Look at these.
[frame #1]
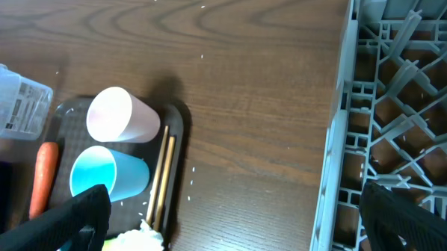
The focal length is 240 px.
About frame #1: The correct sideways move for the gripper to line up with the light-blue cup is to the left.
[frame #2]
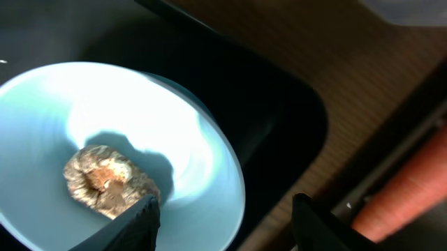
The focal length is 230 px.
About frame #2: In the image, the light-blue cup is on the left.
